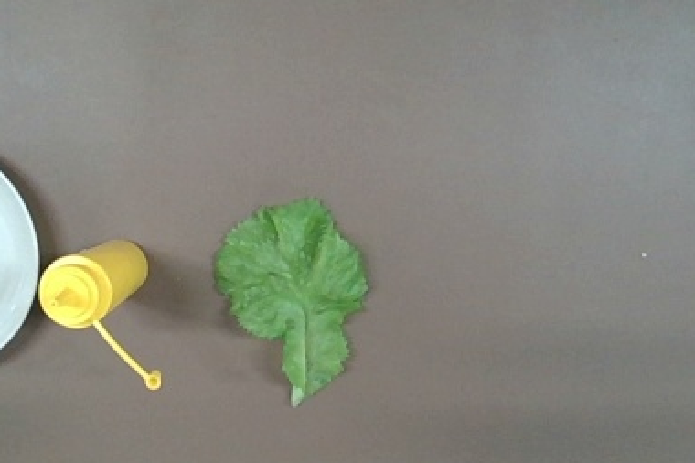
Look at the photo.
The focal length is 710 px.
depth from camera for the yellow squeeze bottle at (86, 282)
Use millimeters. 444
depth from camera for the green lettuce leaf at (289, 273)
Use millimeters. 576
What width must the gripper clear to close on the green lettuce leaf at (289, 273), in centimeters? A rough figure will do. 11
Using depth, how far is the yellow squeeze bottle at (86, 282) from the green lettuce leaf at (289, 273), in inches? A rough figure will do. 7
